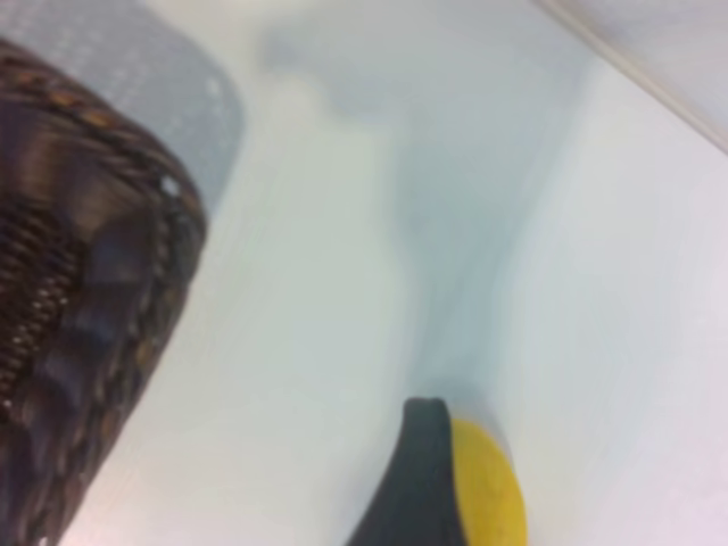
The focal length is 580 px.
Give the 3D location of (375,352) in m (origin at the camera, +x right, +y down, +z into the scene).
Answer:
(0.005, 0.051, 0.323)

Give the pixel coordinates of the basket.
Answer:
(92, 286)

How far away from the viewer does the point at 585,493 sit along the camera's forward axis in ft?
1.173

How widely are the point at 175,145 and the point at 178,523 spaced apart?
0.188m

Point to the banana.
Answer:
(491,493)

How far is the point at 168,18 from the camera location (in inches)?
11.78

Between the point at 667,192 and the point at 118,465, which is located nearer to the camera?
the point at 118,465

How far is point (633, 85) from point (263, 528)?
1.139 ft

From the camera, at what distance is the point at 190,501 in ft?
0.958

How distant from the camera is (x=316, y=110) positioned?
0.321 m

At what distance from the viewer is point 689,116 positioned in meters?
0.394

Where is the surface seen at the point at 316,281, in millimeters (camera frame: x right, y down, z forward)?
(-28, 11, 316)

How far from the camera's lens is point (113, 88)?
0.948 feet

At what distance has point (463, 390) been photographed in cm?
33.6

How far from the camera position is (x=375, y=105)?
1.084 feet

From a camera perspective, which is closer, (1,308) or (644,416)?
(1,308)

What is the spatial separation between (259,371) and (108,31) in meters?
0.185

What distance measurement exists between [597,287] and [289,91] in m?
0.221
